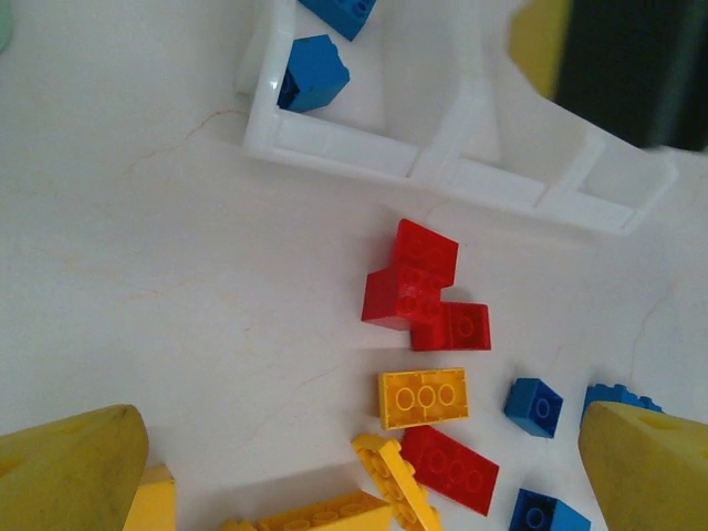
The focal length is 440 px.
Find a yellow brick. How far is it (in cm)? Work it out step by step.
Pixel: (424, 398)
Edges: (421, 369), (425, 423)
Apparent size = sqrt((425 - 421)**2 + (423 - 369)**2) = 54 px
Real size ~ 3.2 cm
Distance = focal length * real size / apparent size = 440 * 3.2 / 54 = 26.1 cm
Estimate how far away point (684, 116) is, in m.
0.121
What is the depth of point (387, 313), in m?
0.253
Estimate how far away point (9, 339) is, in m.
0.188
